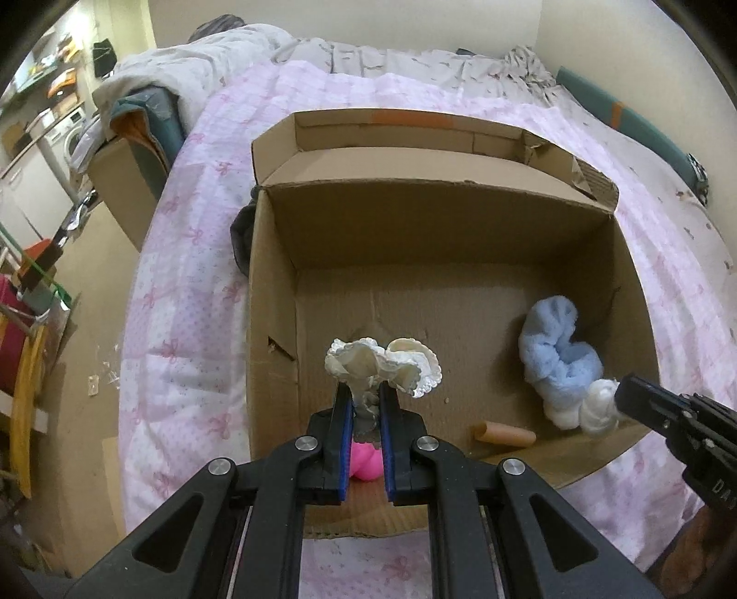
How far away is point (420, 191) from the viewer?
15.9cm

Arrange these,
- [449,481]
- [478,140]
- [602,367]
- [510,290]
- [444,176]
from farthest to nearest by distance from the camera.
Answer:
[478,140], [510,290], [602,367], [444,176], [449,481]

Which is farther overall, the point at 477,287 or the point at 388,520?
the point at 477,287

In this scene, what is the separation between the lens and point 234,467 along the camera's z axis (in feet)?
0.209

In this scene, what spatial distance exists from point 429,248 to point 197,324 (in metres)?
0.222

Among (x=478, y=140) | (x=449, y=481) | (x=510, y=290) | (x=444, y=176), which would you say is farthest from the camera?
(x=478, y=140)

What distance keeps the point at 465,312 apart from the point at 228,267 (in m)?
0.241

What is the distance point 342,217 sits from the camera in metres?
0.178

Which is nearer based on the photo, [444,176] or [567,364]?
[444,176]

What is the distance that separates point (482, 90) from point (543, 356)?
3.272ft

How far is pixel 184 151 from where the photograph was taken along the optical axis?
0.308 m

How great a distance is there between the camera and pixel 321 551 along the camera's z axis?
150 millimetres

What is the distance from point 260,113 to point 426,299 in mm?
445

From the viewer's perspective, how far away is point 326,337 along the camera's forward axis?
227 millimetres

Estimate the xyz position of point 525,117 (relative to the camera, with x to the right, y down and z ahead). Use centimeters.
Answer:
(44.4, -54.3, 55.4)

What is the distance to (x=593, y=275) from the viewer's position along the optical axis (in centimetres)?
20.5

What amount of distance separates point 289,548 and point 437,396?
19.0 cm

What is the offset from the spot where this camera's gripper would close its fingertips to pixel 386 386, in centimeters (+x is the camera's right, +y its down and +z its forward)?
(0.8, -0.7, -2.6)

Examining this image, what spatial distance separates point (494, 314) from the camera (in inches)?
9.47

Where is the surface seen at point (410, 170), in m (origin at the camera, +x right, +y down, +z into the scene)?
(0.030, -0.094, 0.169)

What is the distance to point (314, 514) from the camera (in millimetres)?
116

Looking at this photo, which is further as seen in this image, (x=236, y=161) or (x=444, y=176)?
(x=236, y=161)

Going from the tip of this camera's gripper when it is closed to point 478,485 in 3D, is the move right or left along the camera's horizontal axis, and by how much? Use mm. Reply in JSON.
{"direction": "right", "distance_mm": 31}

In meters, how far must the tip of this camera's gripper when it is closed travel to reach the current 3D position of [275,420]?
0.055

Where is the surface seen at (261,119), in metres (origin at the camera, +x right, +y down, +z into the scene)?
(-0.179, -0.336, 0.383)

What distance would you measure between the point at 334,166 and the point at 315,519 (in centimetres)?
21.5

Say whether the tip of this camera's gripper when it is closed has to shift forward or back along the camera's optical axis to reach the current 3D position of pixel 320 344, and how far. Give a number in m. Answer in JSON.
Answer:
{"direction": "forward", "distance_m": 0.095}
